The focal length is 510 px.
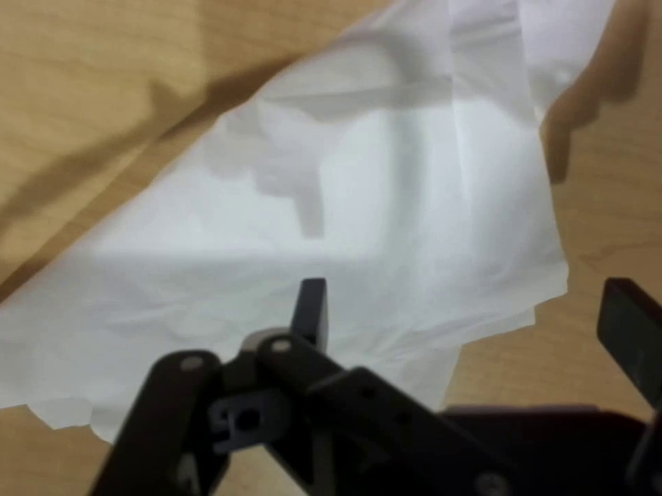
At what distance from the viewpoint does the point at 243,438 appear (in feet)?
0.382

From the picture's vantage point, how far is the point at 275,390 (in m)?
0.110

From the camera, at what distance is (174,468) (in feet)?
0.269

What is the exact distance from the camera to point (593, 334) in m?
0.217

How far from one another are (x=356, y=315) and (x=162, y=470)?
0.127 meters

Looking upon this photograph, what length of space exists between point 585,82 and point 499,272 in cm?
8.0

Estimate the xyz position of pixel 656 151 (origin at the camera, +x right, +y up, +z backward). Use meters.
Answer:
(0.130, 0.039, -0.193)

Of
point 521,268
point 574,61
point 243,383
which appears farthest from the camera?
point 521,268

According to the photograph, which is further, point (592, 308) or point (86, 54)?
point (592, 308)

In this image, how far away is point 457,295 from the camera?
0.205m

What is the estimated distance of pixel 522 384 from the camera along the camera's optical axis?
0.739 feet

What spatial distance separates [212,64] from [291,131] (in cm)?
3.9

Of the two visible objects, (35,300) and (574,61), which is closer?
(574,61)

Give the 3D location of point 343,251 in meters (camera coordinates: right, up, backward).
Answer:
(0.005, -0.001, -0.196)

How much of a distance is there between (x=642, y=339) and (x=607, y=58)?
11.2cm

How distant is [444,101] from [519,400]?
141 millimetres

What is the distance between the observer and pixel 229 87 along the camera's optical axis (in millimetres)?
188

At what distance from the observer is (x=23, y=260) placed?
208 millimetres

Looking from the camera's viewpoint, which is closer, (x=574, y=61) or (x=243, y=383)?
(x=243, y=383)

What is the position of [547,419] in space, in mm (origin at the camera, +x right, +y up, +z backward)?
(40, -32, -91)

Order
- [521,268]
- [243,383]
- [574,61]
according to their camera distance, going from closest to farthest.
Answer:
[243,383] < [574,61] < [521,268]

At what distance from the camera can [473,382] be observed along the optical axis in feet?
0.739

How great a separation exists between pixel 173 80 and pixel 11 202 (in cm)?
7.8
